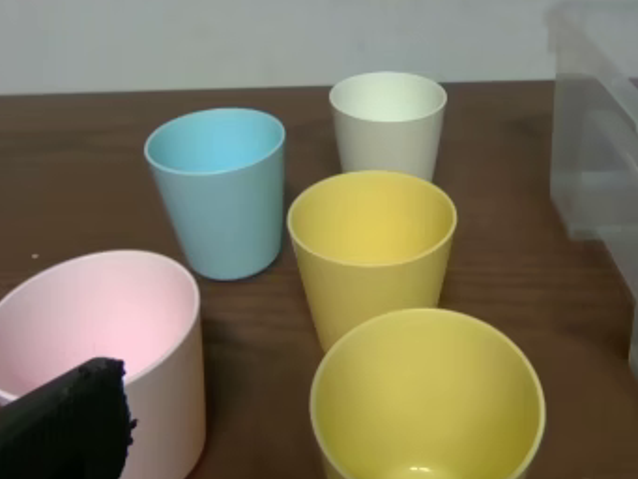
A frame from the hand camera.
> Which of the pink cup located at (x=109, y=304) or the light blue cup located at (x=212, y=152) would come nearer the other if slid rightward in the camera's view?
the pink cup
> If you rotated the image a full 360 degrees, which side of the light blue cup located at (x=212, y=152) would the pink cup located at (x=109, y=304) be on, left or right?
left
